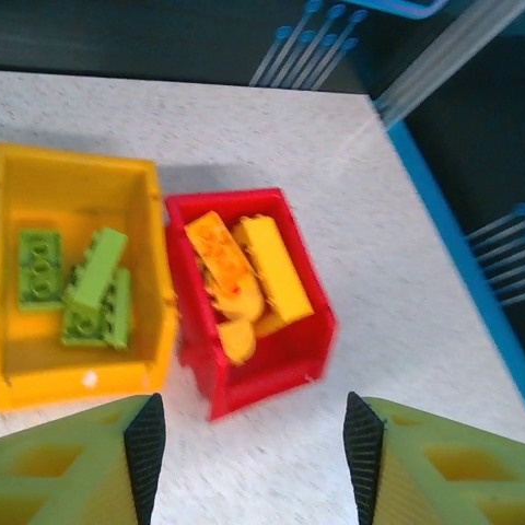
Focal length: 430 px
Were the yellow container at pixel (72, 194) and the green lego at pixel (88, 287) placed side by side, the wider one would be the yellow container.
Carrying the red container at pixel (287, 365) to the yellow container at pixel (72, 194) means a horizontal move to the left in the frame.
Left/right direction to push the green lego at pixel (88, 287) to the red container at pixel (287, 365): right.
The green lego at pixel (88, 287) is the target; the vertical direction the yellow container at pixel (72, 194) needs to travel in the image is down.
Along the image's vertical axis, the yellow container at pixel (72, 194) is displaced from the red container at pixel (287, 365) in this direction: up.
